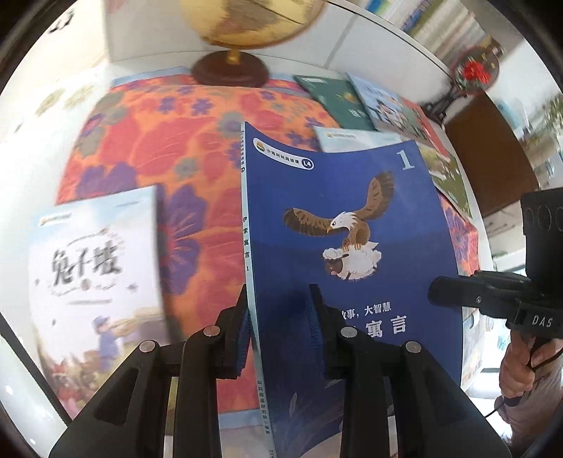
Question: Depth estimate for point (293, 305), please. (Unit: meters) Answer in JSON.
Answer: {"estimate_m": 0.121}

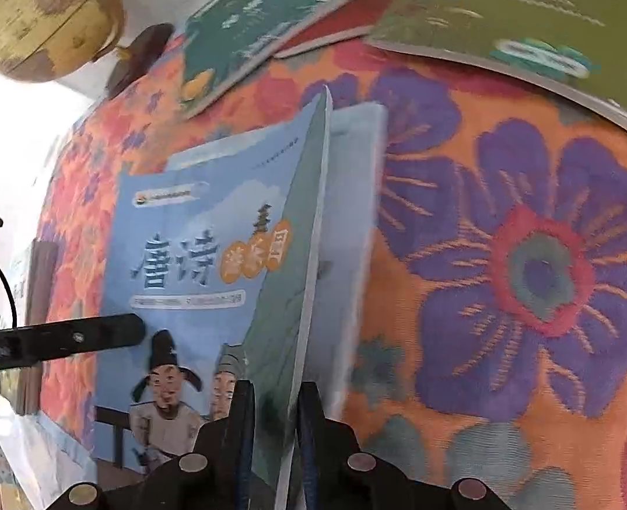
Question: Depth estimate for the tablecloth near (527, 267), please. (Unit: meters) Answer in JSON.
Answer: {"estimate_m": 0.106}

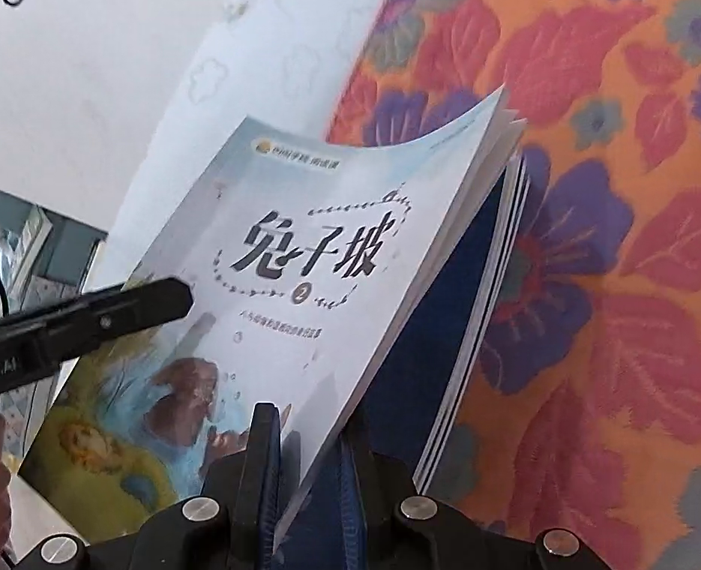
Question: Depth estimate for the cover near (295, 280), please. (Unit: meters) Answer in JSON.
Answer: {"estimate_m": 0.185}

